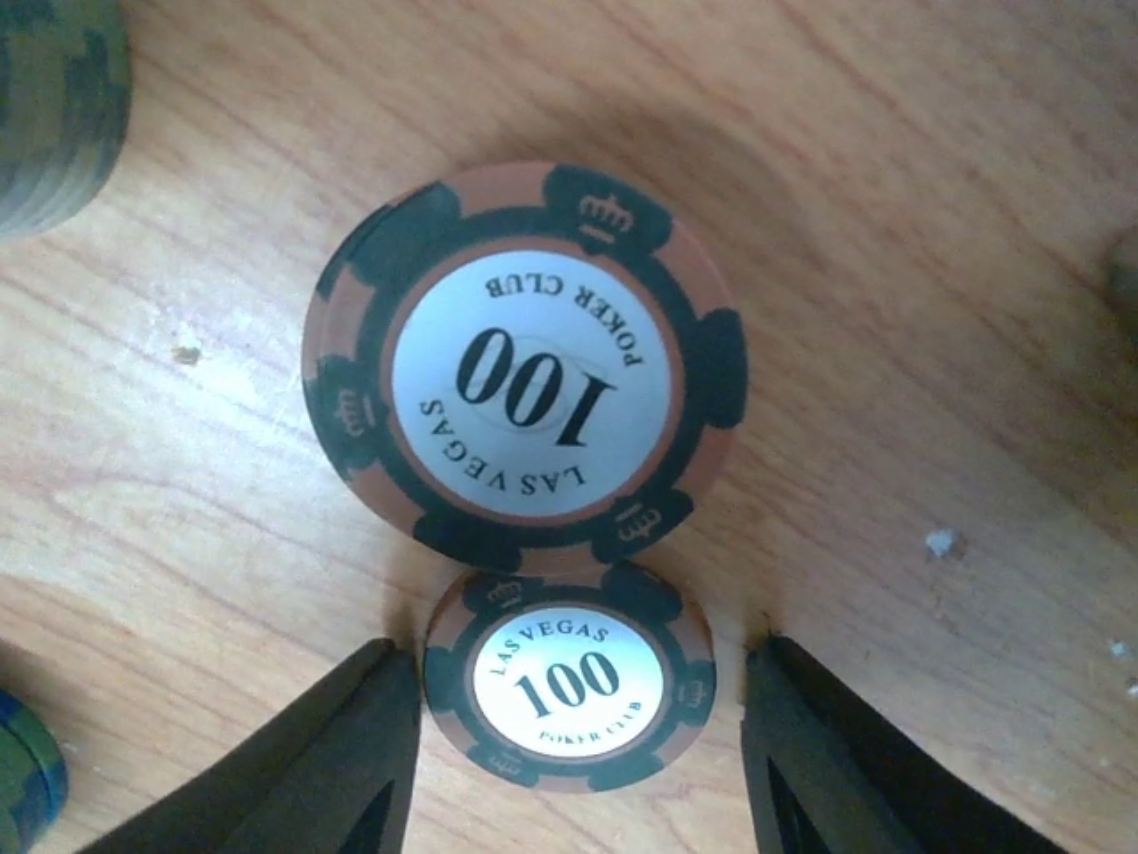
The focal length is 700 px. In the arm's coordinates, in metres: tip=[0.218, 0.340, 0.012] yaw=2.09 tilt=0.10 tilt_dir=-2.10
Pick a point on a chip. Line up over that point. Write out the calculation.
Chip: at (527, 347)
Going straight down, the gripper lands at: (577, 672)
Offset right in the image ≈ -0.004 m
Offset up in the image ≈ 0.049 m
Image right, in the arm's axes = (cos(yaw), sin(yaw)) = (cos(2.09), sin(2.09)) = (-0.496, 0.868)
Image up, in the arm's axes = (-sin(yaw), cos(yaw)) = (-0.868, -0.496)
Move = offset right · image right + offset up · image up = -0.004 · (-0.496, 0.868) + 0.049 · (-0.868, -0.496) = (-0.041, -0.028) m
Target = tip + move = (0.218, 0.340) + (-0.041, -0.028) = (0.177, 0.312) m
Distance to move = √((-0.041)² + (-0.028)²) = 0.050 m
Lined up before moving (within 0.02 m)? 0.050 ≥ 0.02, so no
